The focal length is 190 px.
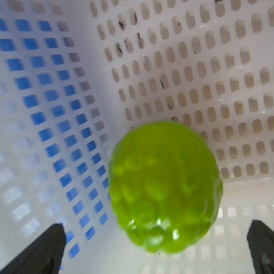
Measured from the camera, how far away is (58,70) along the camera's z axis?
13.1 centimetres

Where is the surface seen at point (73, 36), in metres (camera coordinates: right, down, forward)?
(-0.046, -0.069, 0.141)

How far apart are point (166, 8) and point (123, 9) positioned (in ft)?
0.10

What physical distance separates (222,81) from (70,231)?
0.14 m

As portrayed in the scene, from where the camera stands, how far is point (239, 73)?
0.12 metres

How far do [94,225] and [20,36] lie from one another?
0.409ft

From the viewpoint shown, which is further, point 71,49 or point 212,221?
point 71,49

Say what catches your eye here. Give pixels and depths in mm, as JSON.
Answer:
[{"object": "bare green custard apple", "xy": [163, 187], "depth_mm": 100}]

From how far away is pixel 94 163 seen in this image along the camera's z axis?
14.7 cm

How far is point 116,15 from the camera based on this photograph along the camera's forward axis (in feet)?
0.46

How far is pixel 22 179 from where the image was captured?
0.11 meters

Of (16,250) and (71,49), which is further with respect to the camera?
(71,49)

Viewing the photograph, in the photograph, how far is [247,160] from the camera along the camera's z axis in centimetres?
14.1

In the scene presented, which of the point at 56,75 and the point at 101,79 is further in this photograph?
the point at 101,79

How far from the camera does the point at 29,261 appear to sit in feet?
0.26

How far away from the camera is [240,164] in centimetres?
14.4

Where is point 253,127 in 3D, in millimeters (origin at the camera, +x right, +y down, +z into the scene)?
(86, -6, 132)

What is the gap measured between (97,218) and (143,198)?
0.06 meters
